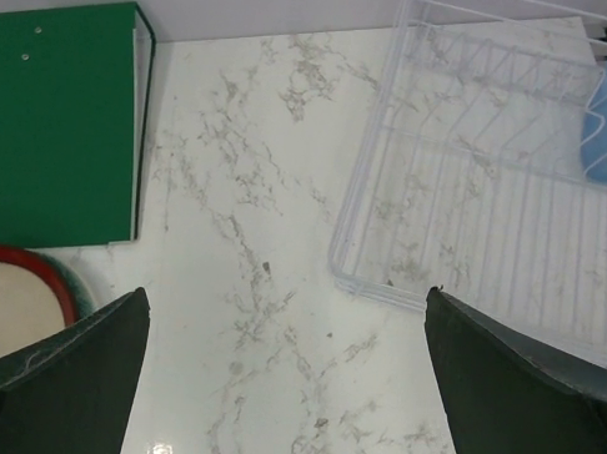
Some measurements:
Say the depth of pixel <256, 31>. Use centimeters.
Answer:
63.3 cm.
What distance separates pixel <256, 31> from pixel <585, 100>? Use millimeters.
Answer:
409 mm.
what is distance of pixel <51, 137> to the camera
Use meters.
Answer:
0.544 m.
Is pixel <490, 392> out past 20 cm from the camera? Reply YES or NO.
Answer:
NO.
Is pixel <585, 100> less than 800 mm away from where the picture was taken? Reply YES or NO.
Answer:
YES.
